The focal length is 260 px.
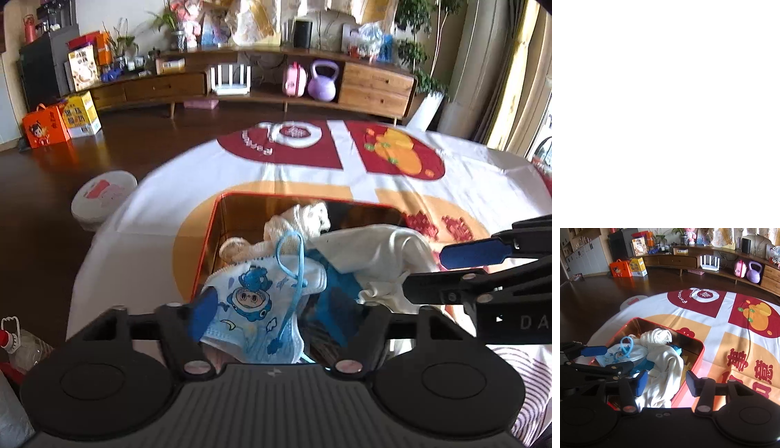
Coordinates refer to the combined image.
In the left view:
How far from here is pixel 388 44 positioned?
1.359 metres

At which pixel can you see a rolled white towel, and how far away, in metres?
(304, 217), 0.228 metres

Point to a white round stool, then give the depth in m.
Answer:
(104,196), 0.759 m

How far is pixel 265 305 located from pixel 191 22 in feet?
6.205

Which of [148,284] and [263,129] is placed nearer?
[148,284]

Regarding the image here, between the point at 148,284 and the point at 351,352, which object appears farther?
the point at 148,284

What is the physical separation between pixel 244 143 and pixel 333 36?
65.65 inches

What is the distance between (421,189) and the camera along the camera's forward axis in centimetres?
37.6

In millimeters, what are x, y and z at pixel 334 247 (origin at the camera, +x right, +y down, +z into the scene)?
(48, 13, 196)

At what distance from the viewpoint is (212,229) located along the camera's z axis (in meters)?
0.216

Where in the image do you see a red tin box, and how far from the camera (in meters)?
(210,238), 0.211 meters

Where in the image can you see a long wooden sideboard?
(277, 86)

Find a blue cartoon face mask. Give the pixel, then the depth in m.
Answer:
[255,304], 0.173 m

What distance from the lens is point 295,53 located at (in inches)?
51.88

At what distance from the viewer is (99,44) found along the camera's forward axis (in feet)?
4.018

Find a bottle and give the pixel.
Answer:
(14,341)

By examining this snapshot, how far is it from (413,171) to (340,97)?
4.298 feet

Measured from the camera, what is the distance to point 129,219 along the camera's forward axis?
0.289 metres

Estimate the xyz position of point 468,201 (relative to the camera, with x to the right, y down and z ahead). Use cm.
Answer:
(35.2, -5.0, 37.0)

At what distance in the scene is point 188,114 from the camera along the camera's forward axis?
162.8cm

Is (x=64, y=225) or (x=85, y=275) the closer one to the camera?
(x=85, y=275)

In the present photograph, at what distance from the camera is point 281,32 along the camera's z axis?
1359mm

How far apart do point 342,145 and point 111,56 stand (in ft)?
6.652
